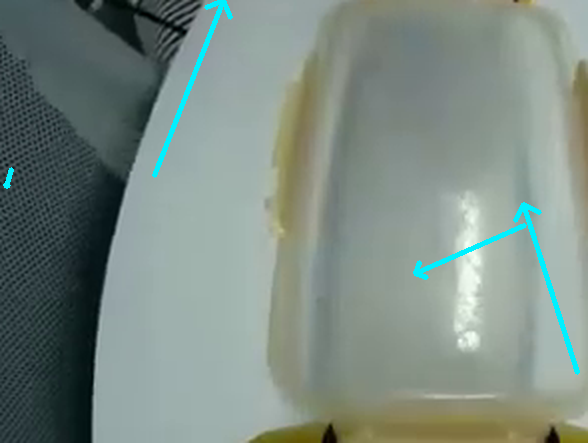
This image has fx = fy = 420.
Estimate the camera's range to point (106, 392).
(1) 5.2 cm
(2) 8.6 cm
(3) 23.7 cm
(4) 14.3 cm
3
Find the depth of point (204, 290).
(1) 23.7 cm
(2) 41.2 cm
1
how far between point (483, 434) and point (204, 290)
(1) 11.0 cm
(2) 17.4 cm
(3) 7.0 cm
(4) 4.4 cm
2
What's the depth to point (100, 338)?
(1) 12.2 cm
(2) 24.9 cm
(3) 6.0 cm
2
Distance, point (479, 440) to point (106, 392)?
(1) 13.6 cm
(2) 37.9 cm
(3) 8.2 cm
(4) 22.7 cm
4
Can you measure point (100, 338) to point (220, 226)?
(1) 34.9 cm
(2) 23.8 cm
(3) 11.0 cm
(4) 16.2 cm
3
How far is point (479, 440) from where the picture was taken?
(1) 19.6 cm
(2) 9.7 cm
2
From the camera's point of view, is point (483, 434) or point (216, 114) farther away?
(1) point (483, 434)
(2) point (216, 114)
2
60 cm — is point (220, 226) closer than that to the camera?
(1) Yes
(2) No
1
